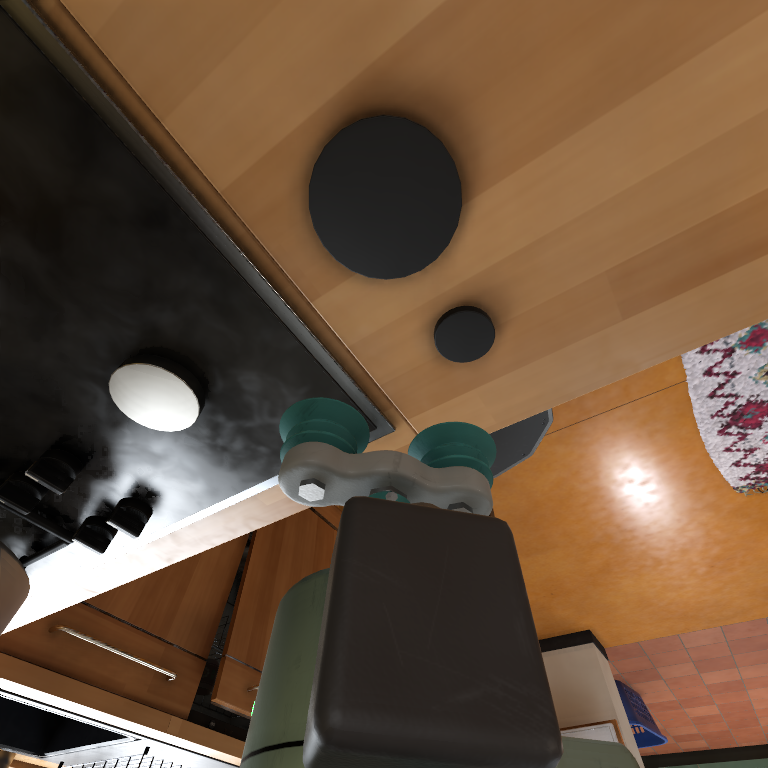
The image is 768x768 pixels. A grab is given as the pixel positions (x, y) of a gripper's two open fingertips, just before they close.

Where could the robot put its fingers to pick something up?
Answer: [[104, 358], [212, 421]]

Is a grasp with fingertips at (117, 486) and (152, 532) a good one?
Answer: Yes

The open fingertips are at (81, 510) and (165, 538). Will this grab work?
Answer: No

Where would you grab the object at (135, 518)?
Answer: [[110, 493], [157, 527]]

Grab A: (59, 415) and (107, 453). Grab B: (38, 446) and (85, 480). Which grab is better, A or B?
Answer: B

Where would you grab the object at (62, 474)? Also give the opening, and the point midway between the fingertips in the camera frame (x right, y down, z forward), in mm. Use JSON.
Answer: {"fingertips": [[24, 442], [94, 484]], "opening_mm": 63, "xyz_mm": [-277, 69, 355]}

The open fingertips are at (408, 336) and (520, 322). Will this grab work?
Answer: Yes

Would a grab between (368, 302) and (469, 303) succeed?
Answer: No

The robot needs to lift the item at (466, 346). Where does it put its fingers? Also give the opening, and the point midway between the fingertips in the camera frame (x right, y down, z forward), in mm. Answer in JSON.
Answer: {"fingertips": [[418, 343], [509, 320]], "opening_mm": 61, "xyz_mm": [53, -35, 277]}

